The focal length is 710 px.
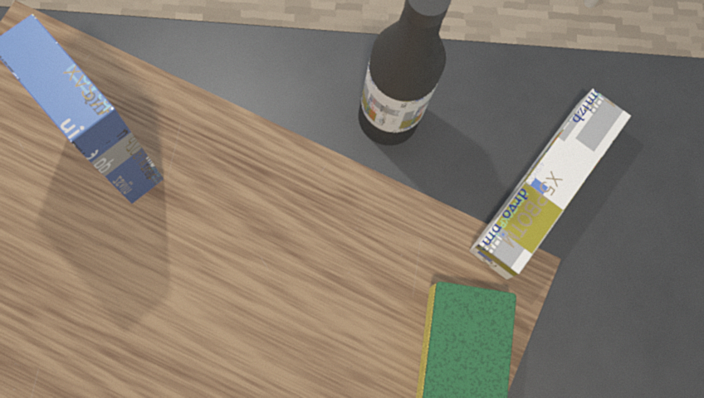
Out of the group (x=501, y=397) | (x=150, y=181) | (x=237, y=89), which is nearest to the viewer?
(x=501, y=397)

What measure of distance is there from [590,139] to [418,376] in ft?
0.894

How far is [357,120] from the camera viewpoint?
2.288ft

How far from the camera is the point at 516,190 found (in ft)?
2.169

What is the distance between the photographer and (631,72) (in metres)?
0.731

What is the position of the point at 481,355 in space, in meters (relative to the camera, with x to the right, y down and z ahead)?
(0.111, 0.134, 0.610)

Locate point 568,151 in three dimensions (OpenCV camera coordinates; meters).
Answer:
(0.201, -0.044, 0.660)

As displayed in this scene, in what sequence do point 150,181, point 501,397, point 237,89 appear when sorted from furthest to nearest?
1. point 237,89
2. point 150,181
3. point 501,397

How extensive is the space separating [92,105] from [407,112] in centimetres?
25.5

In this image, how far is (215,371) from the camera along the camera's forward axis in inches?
24.76

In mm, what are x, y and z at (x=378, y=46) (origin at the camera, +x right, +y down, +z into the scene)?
(21, -119, 553)

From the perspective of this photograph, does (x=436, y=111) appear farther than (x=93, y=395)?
Yes

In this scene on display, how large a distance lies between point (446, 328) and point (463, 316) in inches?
0.75

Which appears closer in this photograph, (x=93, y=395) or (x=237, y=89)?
(x=93, y=395)

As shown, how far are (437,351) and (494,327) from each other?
0.055 metres

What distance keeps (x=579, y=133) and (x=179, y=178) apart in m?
0.378

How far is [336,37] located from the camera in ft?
2.353

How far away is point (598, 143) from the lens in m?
0.664

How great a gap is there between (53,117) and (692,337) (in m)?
0.587

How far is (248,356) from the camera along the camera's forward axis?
634 millimetres

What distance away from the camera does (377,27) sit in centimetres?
155.8

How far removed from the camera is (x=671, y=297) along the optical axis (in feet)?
2.219
